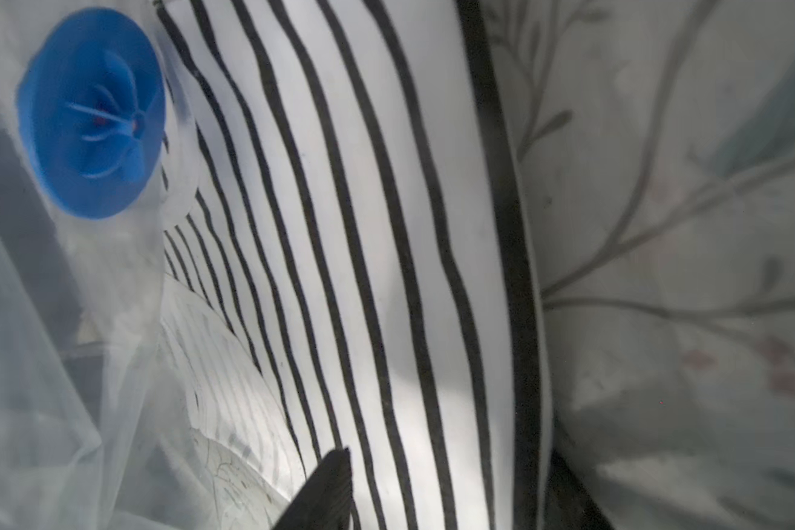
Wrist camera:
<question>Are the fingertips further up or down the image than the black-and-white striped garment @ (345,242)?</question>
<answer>In the image, the fingertips appear further down.</answer>
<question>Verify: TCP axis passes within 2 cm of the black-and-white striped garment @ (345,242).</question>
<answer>Nope.</answer>
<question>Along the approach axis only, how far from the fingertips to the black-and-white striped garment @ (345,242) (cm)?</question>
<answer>3.2 cm in the pointing direction.</answer>
